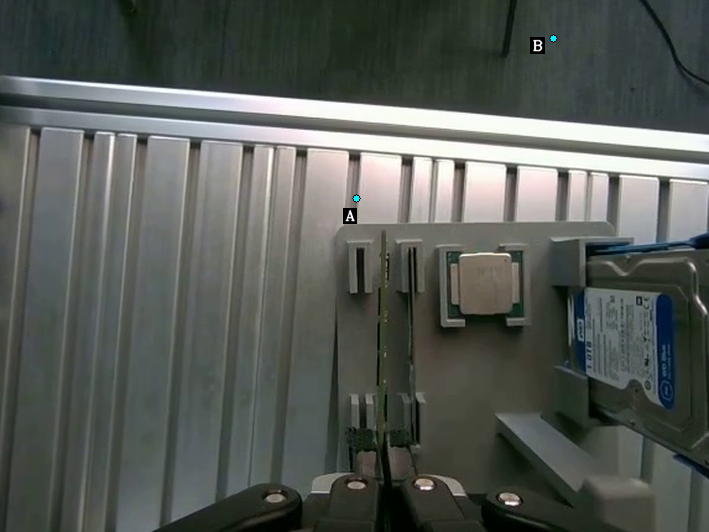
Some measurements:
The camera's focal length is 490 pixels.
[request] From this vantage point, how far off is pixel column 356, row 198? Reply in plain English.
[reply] Pixel column 356, row 198 is at a depth of 0.366 metres.
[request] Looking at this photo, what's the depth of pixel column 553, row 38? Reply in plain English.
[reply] Looking through the camera, pixel column 553, row 38 is about 1.246 metres away.
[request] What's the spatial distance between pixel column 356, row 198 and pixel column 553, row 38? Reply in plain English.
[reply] From pixel column 356, row 198 to pixel column 553, row 38 it is 1.153 metres.
